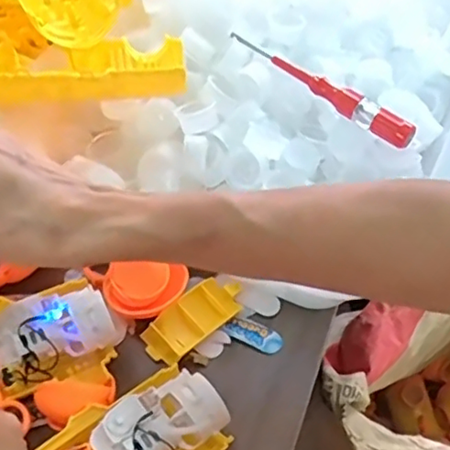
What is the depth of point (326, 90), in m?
0.422
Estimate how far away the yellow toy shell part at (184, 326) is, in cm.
40.3
